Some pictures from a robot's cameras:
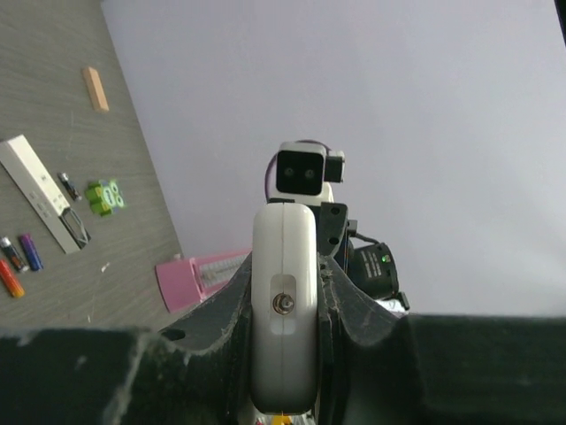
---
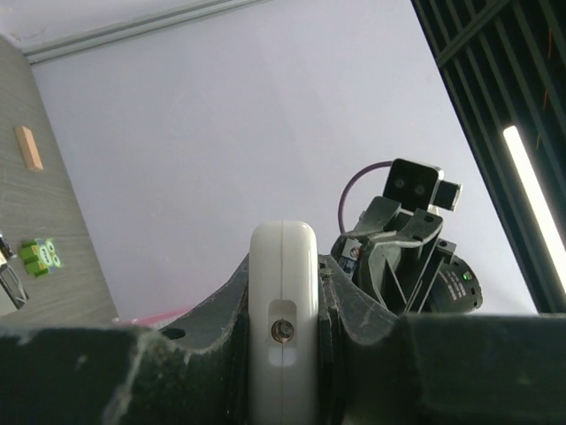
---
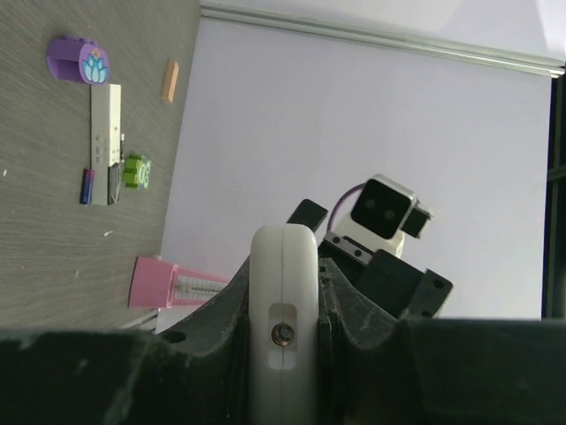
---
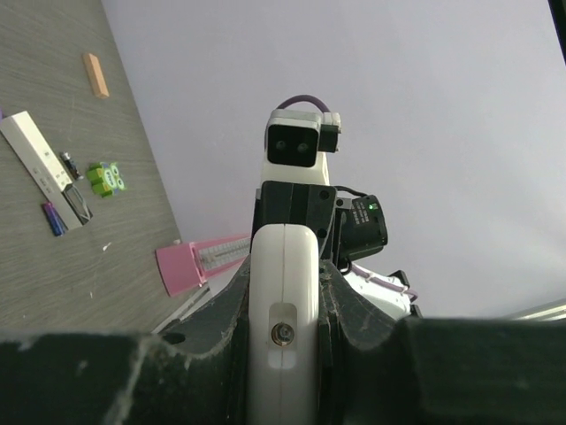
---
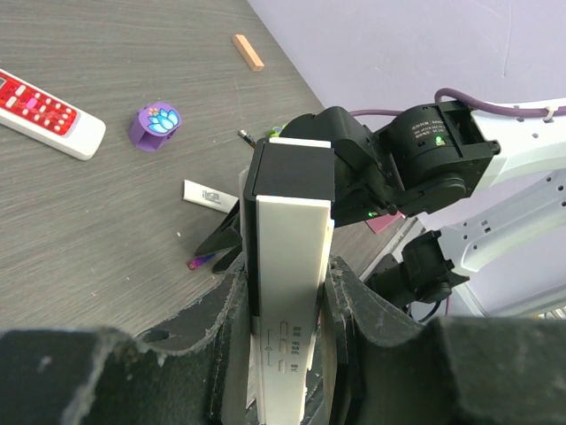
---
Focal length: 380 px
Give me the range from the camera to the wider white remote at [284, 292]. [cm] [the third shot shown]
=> Roughly 8.9 cm from the viewpoint.
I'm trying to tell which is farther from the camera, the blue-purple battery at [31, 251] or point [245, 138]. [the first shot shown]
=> That would be point [245, 138].
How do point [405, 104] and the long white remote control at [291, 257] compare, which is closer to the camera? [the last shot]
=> The long white remote control at [291, 257], I think.
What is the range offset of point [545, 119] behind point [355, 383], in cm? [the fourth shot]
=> The gap is 75.8 cm.
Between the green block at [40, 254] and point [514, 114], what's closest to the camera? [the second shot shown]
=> The green block at [40, 254] is closest.
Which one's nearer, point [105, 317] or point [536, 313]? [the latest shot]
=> Point [105, 317], I think.
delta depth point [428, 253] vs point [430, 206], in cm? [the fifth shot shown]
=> Around 20.3 cm, I think.
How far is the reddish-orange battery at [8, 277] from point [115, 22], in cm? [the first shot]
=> roughly 68.9 cm
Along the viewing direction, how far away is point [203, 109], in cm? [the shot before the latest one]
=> It's 88.1 cm away.
